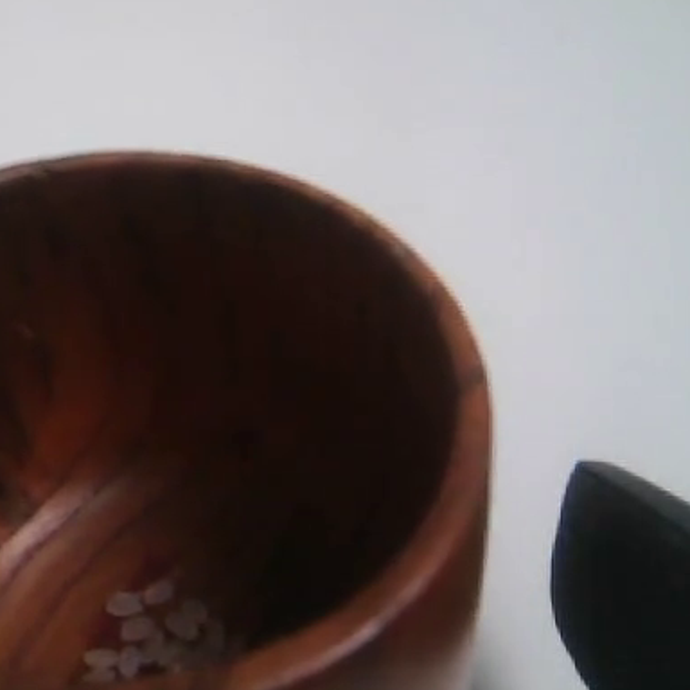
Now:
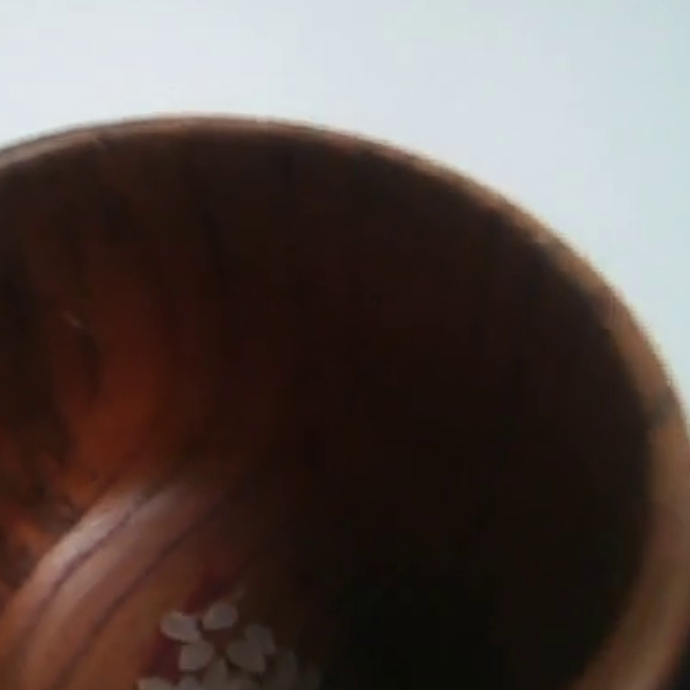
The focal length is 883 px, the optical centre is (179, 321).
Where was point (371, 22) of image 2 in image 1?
[342, 38]
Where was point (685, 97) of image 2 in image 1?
[622, 99]
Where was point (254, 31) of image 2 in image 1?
[237, 47]
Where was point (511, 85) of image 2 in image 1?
[467, 90]
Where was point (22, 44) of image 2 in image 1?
[28, 60]
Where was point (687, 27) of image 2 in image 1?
[626, 39]
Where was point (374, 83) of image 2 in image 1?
[346, 90]
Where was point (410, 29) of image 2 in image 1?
[378, 43]
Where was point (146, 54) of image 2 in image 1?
[141, 68]
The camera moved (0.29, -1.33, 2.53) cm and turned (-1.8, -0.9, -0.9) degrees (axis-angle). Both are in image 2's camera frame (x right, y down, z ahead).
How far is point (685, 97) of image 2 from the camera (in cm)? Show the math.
Match in image 1: (622, 99)
Lens distortion: small
With the camera's turn undone = (622, 99) rotated by (1.8, 0.9, 0.9) degrees = (647, 75)
Shift in x = 647 - 685 = -38 px
Pixels from centre = 647 - 179 = 468 px
Depth = (focal length × move right - pixels from centre × move ahead) / shift = (883 × 0.29 - 468 × 2.53) / (-38) = (256.07 - 1184.04) / (-38) = -927.97 / (-38) = 24.4 cm
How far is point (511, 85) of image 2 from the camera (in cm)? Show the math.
Match in image 1: (467, 90)
Lens distortion: small
With the camera's turn undone = (467, 90) rotated by (1.8, 0.9, 0.9) degrees = (489, 64)
Shift in x = 489 - 511 = -22 px
Pixels from centre = 489 - 179 = 310 px
Depth = (focal length × move right - pixels from centre × move ahead) / shift = (883 × 0.29 - 310 × 2.53) / (-22) = (256.07 - 784.3) / (-22) = -528.23 / (-22) = 24.0 cm
